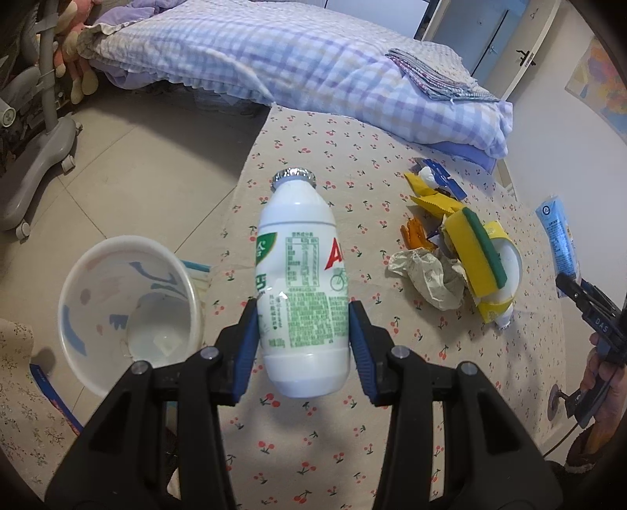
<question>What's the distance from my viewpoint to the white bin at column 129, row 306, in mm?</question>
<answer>319 mm</answer>
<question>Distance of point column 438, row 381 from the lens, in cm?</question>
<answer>6.2 cm</answer>
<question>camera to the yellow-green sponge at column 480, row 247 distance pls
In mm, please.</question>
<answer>179 mm</answer>
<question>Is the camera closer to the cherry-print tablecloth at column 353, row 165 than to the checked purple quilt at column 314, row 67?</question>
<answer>yes</answer>
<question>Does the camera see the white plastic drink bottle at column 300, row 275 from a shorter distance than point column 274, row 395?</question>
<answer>yes</answer>
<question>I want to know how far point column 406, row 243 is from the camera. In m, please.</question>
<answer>0.285 m</answer>
